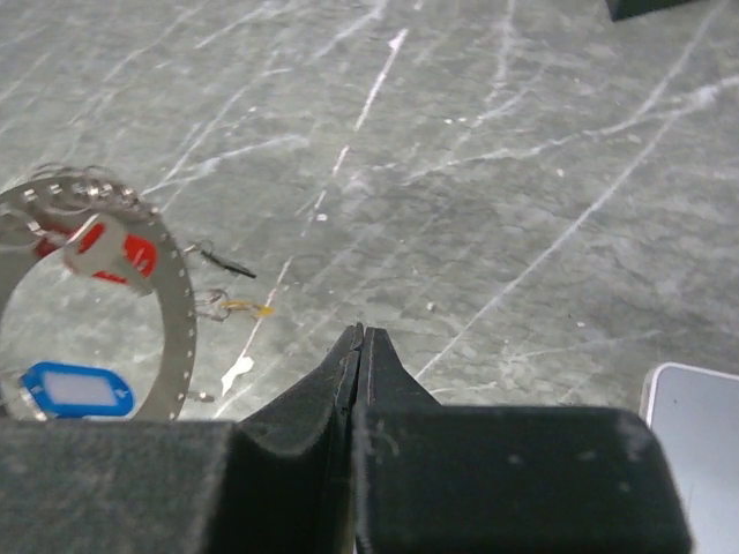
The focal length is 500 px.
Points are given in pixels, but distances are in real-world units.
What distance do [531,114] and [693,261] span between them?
0.493 ft

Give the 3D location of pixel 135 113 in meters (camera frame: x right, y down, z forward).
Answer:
(-0.220, -0.154, 0.477)

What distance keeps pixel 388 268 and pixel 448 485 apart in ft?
1.098

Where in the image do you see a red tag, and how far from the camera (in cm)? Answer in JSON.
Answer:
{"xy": [140, 255], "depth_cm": 22.0}

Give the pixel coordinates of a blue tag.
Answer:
[74, 389]

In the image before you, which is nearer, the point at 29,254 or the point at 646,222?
the point at 29,254

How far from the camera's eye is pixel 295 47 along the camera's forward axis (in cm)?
44.4

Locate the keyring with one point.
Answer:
[176,305]

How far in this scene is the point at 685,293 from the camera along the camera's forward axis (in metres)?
0.305

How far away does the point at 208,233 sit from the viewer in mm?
417

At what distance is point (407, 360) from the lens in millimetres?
344

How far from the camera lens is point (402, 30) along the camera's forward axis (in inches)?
16.42

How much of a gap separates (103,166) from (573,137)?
0.410 m

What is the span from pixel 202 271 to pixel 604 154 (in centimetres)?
31.7

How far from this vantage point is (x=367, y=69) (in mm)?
416

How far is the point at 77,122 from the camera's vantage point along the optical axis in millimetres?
495

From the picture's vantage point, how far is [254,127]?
433 mm

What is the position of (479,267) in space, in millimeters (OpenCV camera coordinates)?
(77, -7, 346)

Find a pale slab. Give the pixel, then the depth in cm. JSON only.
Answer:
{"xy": [719, 451], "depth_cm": 26.0}

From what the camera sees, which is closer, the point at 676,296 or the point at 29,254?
the point at 29,254
